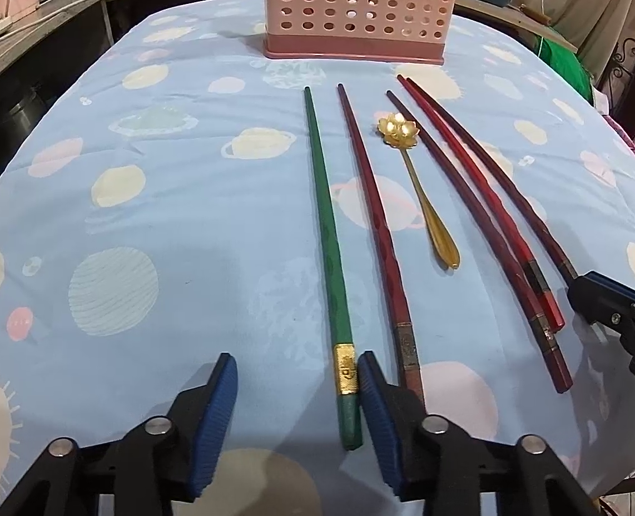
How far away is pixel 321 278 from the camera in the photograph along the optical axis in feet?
0.49

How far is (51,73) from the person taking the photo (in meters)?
0.44

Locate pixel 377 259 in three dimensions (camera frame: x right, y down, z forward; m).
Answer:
(0.028, 0.001, 0.156)

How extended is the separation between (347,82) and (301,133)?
0.287ft

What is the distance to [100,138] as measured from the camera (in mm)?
200

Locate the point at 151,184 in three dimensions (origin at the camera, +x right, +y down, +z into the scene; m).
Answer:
(-0.093, -0.043, 0.174)

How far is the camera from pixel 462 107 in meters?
0.25

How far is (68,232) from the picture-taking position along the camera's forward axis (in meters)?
0.15

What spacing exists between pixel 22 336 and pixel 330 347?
0.486 ft

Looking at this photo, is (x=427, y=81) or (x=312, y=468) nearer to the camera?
(x=312, y=468)

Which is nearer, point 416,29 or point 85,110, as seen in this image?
point 85,110

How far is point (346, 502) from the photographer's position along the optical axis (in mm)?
97

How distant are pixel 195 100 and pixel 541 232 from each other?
0.25 m

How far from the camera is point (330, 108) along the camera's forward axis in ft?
0.75

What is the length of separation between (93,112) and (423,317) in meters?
0.29

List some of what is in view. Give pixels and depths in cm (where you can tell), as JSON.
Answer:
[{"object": "blue tablecloth", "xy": [182, 177], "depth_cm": 17.9}, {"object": "gold flower spoon", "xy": [440, 235], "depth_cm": 16.4}, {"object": "counter", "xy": [49, 18]}, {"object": "green chopstick", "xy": [327, 255], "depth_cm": 15.4}]

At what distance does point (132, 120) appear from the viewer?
212 millimetres

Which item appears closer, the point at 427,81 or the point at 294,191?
the point at 294,191
